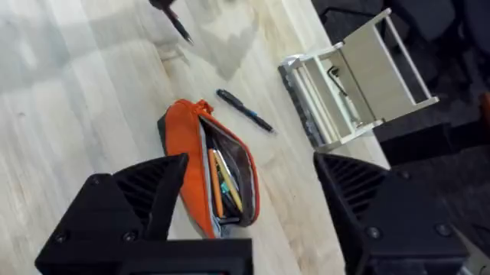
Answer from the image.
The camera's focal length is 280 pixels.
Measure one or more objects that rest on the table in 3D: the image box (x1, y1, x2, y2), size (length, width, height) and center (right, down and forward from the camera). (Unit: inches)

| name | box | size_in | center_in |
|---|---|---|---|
| orange pencil case | [158, 99, 260, 238] | [8.4, 3.8, 4.1] | [-2.3, 1.7, 17.1] |

